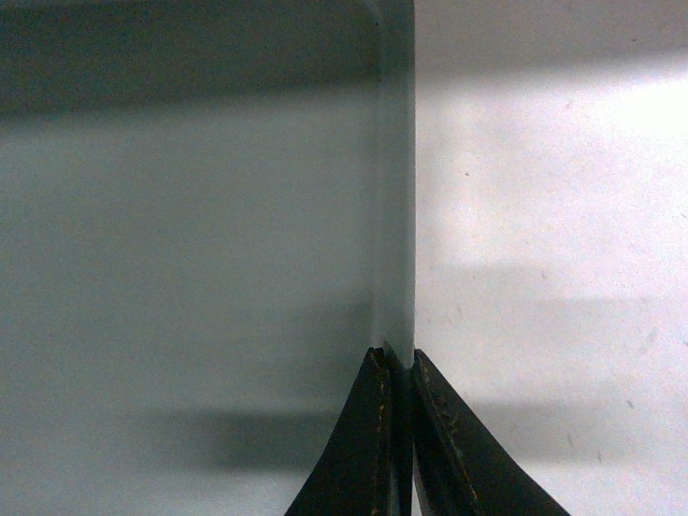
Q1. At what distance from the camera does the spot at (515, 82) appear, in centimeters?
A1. 13.7cm.

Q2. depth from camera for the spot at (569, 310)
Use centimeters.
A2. 11.8cm.

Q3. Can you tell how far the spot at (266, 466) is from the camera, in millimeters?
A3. 104mm.

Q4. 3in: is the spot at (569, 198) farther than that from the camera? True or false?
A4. True.

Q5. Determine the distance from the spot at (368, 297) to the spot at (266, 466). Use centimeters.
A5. 4.8cm.

